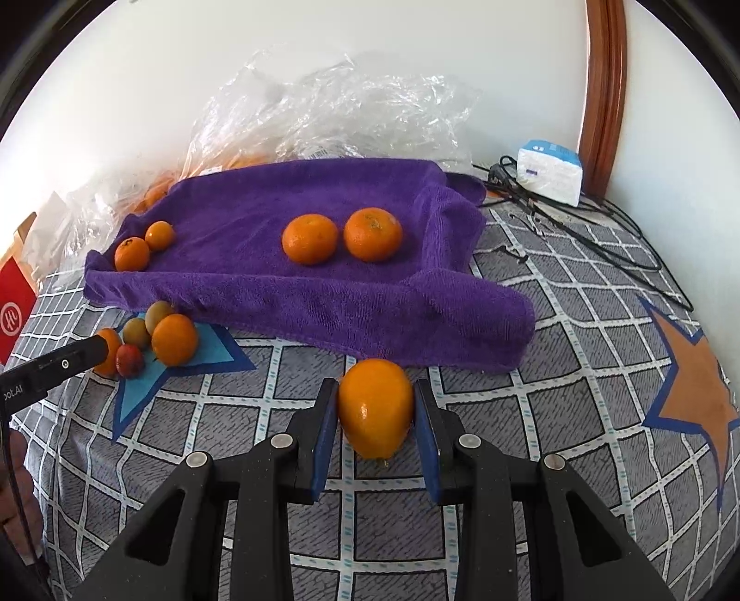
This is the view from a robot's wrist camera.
Operator: Considering the gripper fingers open to 0.02 m, is the large orange at pixel (373, 234) narrow enough to fit between them?
(1) Yes (2) No
Robot: 2
Operator: Given that the purple towel at pixel (417, 307) won't move, must the red fruit at pixel (134, 359) go left or right to reach it?
(1) left (2) right
Robot: 2
Operator: Which vertical direction in the frame gets the large orange at pixel (373, 234) over to the red fruit at pixel (134, 359)?
(1) down (2) up
Robot: 1
Operator: quick one: does the large orange at pixel (373, 234) move right or left to get to the red fruit at pixel (134, 359)?
(1) left (2) right
Robot: 1
